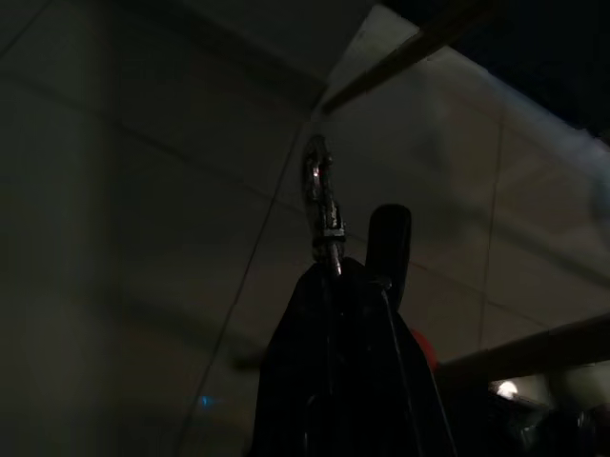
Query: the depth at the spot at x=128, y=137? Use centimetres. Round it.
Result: 79 cm.
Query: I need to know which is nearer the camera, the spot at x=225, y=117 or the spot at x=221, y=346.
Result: The spot at x=221, y=346.
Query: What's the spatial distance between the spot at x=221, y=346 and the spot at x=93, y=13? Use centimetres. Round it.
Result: 75 cm.
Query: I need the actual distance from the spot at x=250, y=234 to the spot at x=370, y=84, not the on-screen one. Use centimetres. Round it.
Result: 39 cm.
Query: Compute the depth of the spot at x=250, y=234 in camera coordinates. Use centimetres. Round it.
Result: 79 cm.
